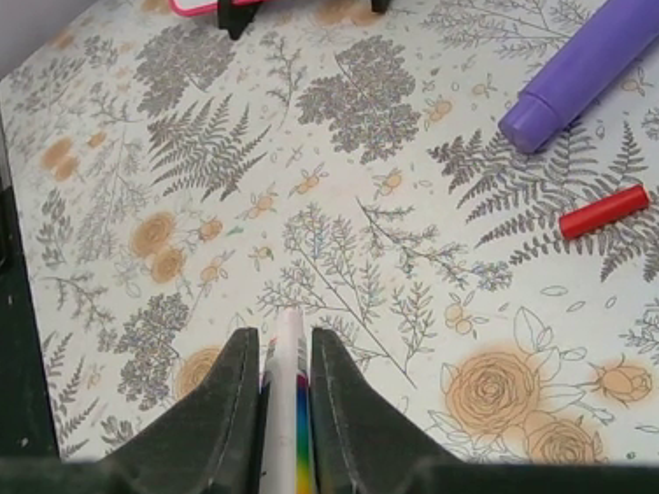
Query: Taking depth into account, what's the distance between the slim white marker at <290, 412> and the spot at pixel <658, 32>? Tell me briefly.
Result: 34.8 cm or so.
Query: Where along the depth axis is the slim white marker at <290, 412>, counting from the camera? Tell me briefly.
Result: Maybe 11.4 cm.
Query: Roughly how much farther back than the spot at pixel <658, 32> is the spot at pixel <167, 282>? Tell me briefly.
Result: 9.2 cm farther.
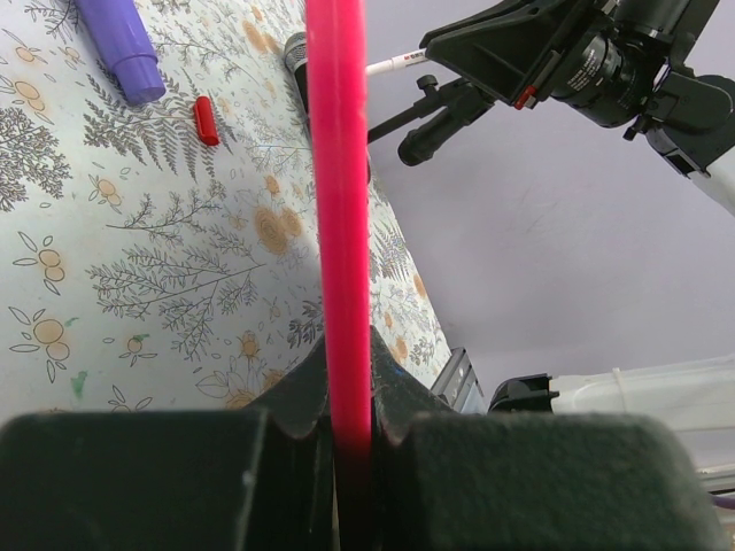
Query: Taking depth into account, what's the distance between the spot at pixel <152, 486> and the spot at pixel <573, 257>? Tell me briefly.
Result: 74.4 cm or so.
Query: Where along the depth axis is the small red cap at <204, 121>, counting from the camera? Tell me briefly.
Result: Maybe 35.2 cm.
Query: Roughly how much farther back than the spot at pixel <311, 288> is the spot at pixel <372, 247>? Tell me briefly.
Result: 17.7 cm farther.
